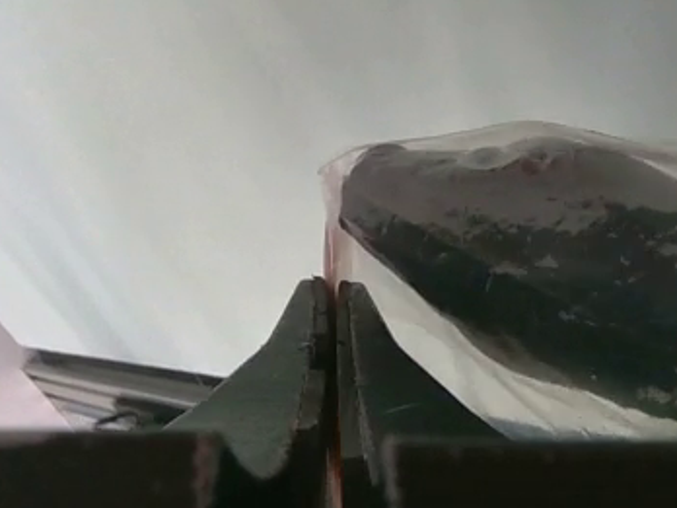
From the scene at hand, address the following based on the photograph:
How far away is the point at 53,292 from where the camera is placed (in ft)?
2.242

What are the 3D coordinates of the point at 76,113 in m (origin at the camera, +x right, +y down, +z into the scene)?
(-0.157, -0.084, 0.452)

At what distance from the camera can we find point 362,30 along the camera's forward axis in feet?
0.946

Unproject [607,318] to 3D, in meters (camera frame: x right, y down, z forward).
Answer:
(0.062, 0.015, 0.175)

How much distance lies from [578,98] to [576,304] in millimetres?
108

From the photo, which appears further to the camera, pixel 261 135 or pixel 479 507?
pixel 261 135

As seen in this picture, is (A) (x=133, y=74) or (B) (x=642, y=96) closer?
(B) (x=642, y=96)

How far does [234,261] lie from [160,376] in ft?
0.834

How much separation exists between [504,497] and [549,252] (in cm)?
14.4

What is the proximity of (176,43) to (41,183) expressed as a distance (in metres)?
0.237

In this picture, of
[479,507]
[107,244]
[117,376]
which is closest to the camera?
[479,507]

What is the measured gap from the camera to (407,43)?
11.06 inches

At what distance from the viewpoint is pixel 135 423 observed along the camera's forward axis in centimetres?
74.1

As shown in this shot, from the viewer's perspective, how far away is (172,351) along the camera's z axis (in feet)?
2.014

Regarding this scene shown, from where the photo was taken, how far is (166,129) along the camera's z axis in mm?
409

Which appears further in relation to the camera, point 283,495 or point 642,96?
point 642,96

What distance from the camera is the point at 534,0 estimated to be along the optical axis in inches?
9.48

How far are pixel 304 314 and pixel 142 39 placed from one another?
0.949 ft

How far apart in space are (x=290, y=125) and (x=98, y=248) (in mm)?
268

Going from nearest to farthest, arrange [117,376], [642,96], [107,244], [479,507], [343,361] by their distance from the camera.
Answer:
[479,507], [343,361], [642,96], [107,244], [117,376]

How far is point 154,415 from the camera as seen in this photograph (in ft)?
2.317

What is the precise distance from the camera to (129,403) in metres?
0.750

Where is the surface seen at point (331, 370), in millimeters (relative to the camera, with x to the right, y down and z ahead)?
(-1, 15, 103)
